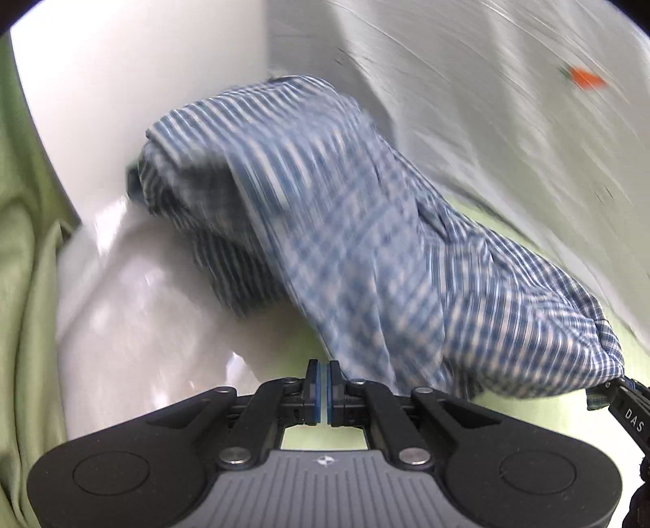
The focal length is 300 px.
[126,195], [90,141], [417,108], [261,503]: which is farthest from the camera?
[417,108]

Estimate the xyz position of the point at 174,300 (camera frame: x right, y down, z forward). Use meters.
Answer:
(-0.150, 0.009, 0.269)

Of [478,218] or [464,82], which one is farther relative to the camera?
[478,218]

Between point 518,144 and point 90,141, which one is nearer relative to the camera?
point 90,141

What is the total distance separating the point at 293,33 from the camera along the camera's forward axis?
346mm

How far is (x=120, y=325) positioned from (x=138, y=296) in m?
0.036

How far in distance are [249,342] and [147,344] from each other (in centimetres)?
9.8

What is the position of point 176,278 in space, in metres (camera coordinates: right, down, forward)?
(-0.153, -0.013, 0.281)

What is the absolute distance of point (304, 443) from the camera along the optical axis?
0.731ft

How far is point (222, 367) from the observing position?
248 mm

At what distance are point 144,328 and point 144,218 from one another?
4.90 inches

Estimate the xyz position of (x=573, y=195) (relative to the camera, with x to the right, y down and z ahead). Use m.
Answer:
(0.352, -0.137, 0.316)

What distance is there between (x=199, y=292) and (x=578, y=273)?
0.554 metres

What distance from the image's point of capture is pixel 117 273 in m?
0.271

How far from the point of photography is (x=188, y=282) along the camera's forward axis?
0.921 feet

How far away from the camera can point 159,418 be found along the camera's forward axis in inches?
2.70

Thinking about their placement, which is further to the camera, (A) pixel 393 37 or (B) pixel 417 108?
(B) pixel 417 108

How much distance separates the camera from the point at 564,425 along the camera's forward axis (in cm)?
25.2

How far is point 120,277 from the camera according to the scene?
270 millimetres

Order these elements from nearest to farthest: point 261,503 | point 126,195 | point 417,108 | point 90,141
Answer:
point 261,503, point 90,141, point 126,195, point 417,108

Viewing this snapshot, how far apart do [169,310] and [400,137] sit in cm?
38.1

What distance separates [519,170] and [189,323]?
46.0 cm

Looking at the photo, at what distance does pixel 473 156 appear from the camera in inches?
14.87
